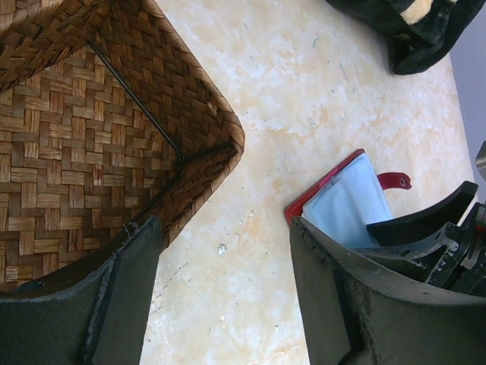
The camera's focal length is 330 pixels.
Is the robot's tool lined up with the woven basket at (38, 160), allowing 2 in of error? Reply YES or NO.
NO
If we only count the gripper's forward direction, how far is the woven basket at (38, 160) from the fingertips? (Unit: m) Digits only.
0.053
